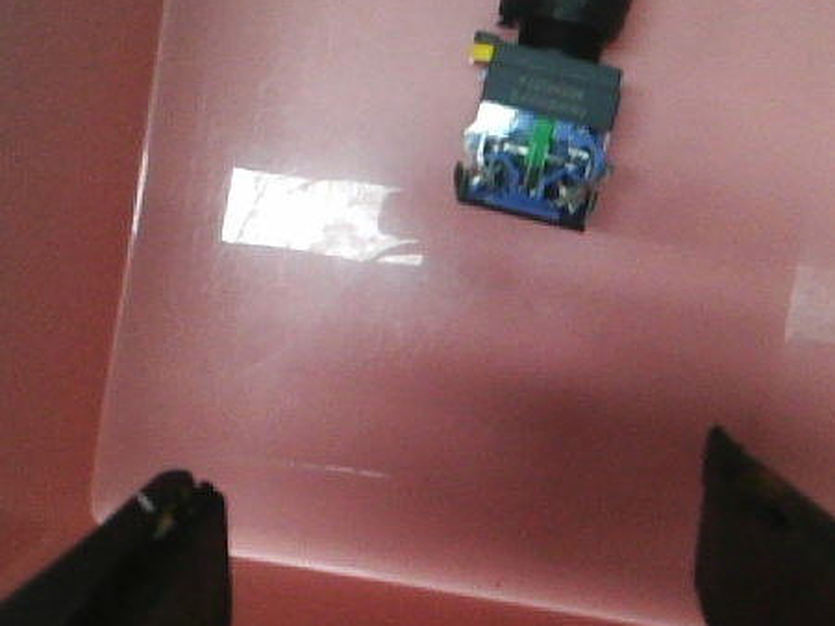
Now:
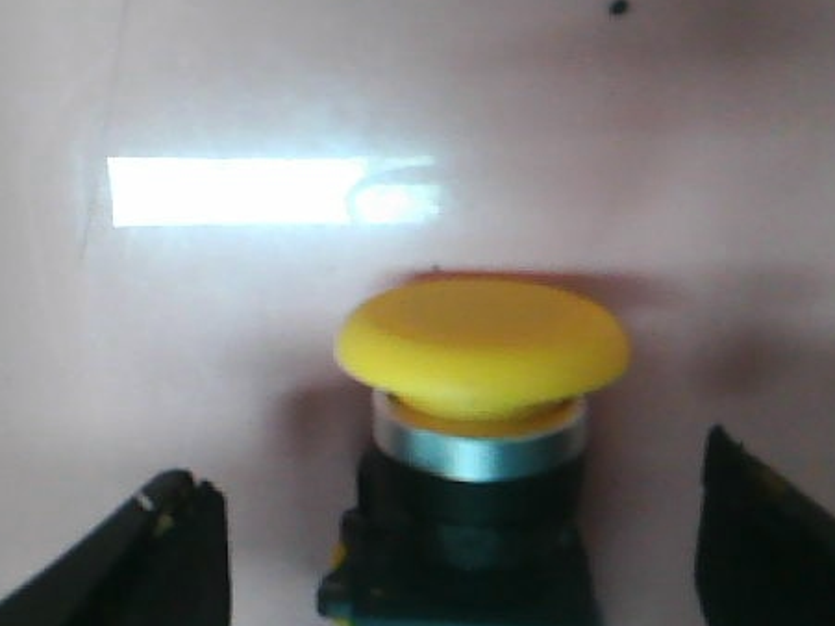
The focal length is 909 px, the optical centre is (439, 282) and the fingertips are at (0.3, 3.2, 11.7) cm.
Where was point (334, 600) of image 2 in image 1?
[485, 35]
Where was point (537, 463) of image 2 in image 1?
out of view
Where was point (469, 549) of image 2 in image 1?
[568, 6]
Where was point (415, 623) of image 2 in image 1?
[528, 51]
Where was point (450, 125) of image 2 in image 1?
out of view
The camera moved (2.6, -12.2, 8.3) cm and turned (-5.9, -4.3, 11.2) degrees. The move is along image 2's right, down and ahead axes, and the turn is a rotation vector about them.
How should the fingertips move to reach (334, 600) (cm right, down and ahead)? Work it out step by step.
Match in image 1: (485, 35)
Lens distortion: small
With the camera's turn undone = (485, 35) rotated by (5.9, 4.3, -11.2) degrees = (496, -81)
Disparity in y = -81 - 600 = -681 px
Pixels from centre = -81 - 282 = -363 px
Depth = (focal length * move down - pixels from centre * move ahead) / disparity = (909 * (-12.2) - (-363) * 8.3) / (-681) = (-11089.8 - (-3012.9)) / (-681) = -8076.9 / (-681) = 11.9 cm
Right of the camera = (x - centre x) * depth / focal length = (334 - 439) * 11.9 / 909 = -1.4 cm
Down from the camera = (y - centre y) * depth / focal length = (600 - 282) * 11.9 / 909 = 4.2 cm
From the fingertips = (right, down, depth) - fingertips = (-1.4, 4.2, 11.9) - (0.3, 3.2, 11.7) = (-1.7, 1.0, 0.2) cm
Would the fingertips close on that exact spot? yes
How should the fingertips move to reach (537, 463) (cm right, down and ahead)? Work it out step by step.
Match in image 1: out of view, so can't triangulate
Estimated depth: about 11.3 cm
Right of the camera = (x - centre x) * depth / focal length = (537 - 439) * 11.3 / 909 = 1.2 cm
Down from the camera = (y - centre y) * depth / focal length = (463 - 282) * 11.3 / 909 = 2.3 cm
From the fingertips = (right, down, depth) - fingertips = (1.2, 2.3, 11.3) - (0.3, 3.2, 11.7) = (0.9, -0.9, -0.4) cm
Would the fingertips close on that exact spot? yes
